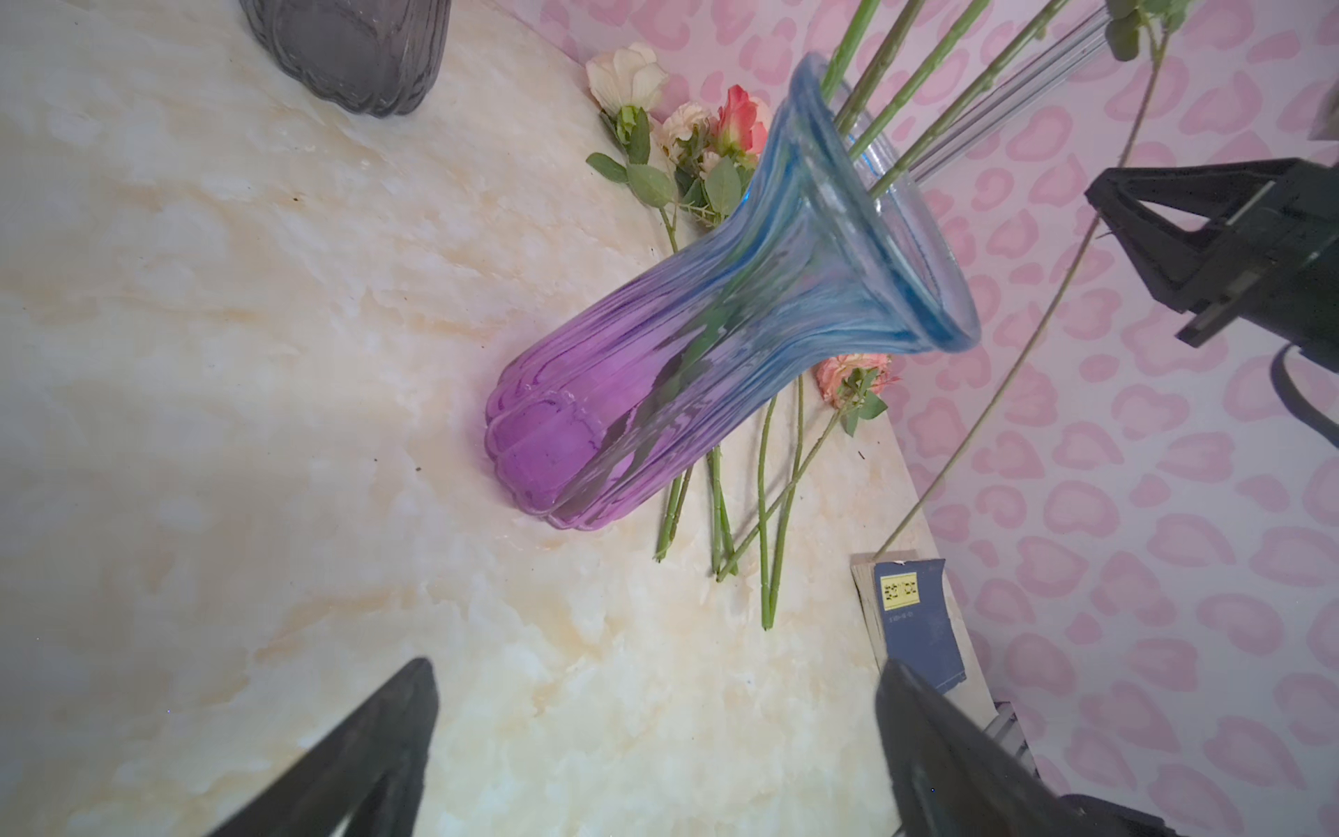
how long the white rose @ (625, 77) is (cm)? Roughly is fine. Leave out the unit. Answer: 7
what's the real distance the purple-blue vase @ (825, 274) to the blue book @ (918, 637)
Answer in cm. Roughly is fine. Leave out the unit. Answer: 50
